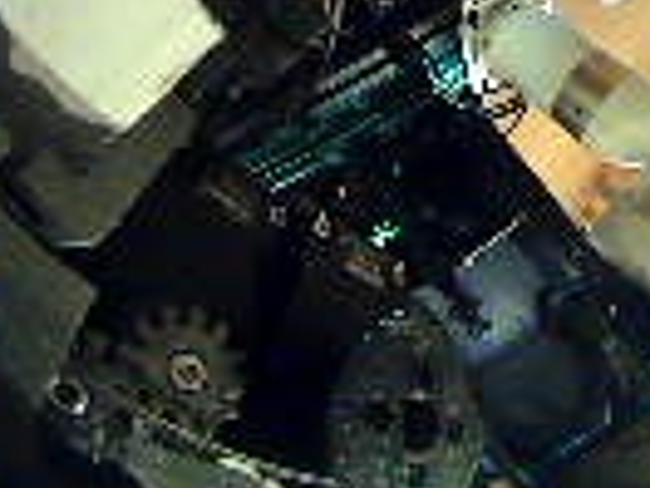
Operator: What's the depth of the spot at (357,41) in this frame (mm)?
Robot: Close to 344 millimetres.
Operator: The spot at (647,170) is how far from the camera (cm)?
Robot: Roughly 27.5 centimetres from the viewpoint.
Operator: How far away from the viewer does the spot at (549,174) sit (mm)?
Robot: Its depth is about 3235 millimetres.
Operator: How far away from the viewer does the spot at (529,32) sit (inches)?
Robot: Depth: 12.4 inches.
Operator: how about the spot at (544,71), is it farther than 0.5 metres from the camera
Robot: Nope.
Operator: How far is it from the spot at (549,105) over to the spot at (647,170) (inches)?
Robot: Approximately 4.6 inches.
